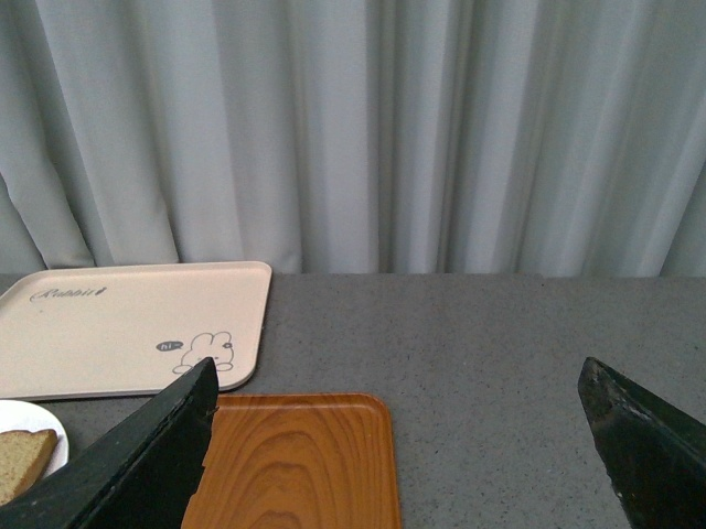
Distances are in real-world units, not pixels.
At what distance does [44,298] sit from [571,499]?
0.706m

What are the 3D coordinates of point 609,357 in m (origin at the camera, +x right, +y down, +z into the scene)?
(0.305, 0.105, 0.520)

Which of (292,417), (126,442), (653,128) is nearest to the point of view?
(126,442)

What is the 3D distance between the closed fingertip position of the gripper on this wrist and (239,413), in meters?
0.386

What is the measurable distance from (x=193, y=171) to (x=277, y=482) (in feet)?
1.405

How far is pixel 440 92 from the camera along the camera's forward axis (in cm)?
56.2

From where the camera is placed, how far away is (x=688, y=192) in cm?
61.7

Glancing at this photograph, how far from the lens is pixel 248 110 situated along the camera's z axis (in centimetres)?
56.6

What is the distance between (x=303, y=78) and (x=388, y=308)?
326 millimetres

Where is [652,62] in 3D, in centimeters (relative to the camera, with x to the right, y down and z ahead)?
(38.0, -26.5, 55.4)

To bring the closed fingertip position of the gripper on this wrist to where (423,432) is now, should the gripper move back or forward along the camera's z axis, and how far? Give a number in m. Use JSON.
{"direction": "forward", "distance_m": 0.327}

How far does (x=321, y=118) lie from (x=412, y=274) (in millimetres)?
274

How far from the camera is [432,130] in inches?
23.22

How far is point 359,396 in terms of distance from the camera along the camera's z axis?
0.450m

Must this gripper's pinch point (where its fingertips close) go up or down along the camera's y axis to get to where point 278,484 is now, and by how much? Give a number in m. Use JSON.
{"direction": "down", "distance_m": 0.163}

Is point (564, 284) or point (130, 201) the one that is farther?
point (564, 284)

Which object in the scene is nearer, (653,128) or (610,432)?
(610,432)

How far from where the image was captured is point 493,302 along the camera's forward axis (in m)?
0.627

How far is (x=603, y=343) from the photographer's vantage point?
543 millimetres

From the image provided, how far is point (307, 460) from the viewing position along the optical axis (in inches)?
15.62

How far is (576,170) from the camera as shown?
2.026 ft

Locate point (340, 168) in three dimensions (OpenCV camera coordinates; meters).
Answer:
(-0.018, -0.143, 0.616)

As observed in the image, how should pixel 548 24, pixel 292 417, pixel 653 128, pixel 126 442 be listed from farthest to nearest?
1. pixel 653 128
2. pixel 548 24
3. pixel 292 417
4. pixel 126 442

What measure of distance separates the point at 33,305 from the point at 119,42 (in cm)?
38.1

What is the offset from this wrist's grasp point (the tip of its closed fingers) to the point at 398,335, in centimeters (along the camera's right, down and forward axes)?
(5.0, 6.1, 45.9)

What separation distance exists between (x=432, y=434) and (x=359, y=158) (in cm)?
36.8

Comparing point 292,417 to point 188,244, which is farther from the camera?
point 188,244
